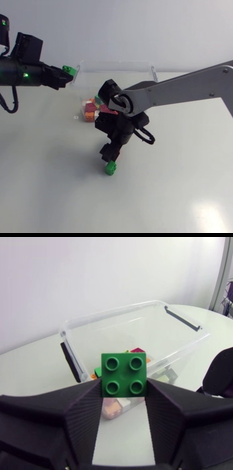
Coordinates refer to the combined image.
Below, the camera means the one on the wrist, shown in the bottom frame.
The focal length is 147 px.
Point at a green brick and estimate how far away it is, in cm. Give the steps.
Position in the image: (125, 374)
Endpoints: (101, 374), (146, 374)
Size in pixels = 146 - 101 = 45 px
Real size ≈ 3.1 cm
Distance = focal length × real size / size in pixels = 147 × 3.1 / 45 = 10.1 cm
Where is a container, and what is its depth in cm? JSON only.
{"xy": [175, 343], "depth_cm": 38.7}
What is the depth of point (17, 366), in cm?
39.5
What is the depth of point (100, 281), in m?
0.557
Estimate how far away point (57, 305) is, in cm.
50.6
